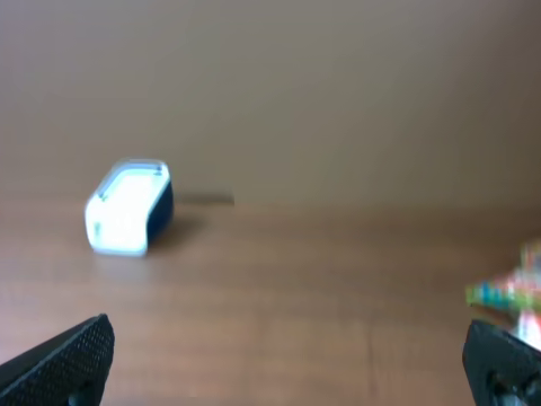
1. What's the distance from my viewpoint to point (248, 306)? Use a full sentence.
Point (248, 306) is at a depth of 16.0 inches.
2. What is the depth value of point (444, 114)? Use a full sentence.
Measured from the camera, point (444, 114) is 22.2 inches away.
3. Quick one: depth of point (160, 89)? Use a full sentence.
The distance between the lens and point (160, 89) is 23.3 inches.
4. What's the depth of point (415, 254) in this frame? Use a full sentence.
Measured from the camera, point (415, 254) is 19.1 inches away.
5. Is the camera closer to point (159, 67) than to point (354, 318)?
no
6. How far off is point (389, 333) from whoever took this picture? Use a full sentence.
The distance between the lens and point (389, 333) is 14.1 inches.
